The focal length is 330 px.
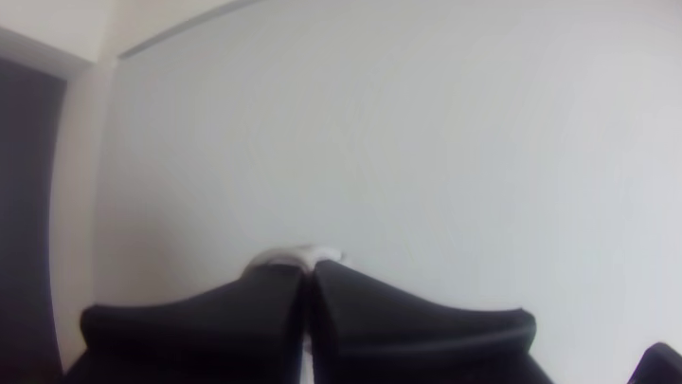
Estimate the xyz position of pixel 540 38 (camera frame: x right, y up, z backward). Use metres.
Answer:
(0.402, 0.293, -0.502)

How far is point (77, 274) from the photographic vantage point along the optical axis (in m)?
0.957

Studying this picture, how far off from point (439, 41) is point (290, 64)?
327mm

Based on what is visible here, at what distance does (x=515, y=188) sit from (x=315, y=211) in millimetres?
373

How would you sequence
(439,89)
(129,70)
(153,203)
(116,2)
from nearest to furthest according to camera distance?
(439,89)
(153,203)
(129,70)
(116,2)

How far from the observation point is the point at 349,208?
0.603 meters

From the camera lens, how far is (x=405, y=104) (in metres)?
0.586

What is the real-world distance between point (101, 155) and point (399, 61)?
3.432ft

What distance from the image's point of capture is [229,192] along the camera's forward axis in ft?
2.303

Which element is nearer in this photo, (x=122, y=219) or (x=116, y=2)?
(x=122, y=219)

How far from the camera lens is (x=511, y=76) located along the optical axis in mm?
520

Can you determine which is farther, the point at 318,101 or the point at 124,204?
the point at 124,204

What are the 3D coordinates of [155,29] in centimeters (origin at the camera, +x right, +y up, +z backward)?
(-63.5, 56.4, -89.7)

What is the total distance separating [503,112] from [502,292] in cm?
31.3

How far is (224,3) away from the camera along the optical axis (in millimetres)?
776

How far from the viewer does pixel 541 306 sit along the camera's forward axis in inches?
18.29

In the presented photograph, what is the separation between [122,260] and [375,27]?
962 millimetres

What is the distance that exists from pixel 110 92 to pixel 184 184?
63.9 centimetres

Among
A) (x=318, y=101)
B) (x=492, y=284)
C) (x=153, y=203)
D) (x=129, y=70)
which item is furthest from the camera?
(x=129, y=70)

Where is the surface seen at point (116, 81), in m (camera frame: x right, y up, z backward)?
(-0.838, 0.416, -0.964)

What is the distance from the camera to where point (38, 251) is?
1.059 meters

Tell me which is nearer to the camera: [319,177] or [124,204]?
[319,177]

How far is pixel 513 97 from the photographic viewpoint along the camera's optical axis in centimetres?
51.7
